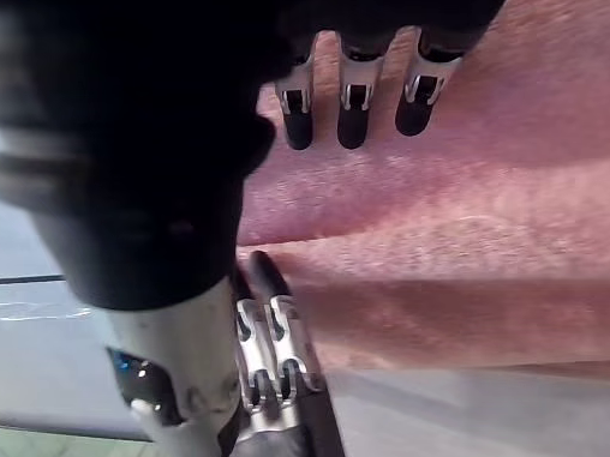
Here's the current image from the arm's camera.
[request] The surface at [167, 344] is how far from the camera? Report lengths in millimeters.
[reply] 76 mm.
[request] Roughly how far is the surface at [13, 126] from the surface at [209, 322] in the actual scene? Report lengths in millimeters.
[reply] 50 mm.
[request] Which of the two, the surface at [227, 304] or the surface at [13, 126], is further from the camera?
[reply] The surface at [227, 304].
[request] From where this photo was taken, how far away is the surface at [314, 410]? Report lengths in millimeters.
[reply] 112 mm.
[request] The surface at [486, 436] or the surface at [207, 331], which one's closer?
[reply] The surface at [207, 331].
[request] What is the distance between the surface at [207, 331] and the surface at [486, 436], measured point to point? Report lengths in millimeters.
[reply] 299 mm.
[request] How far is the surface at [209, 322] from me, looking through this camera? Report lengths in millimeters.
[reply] 78 mm.
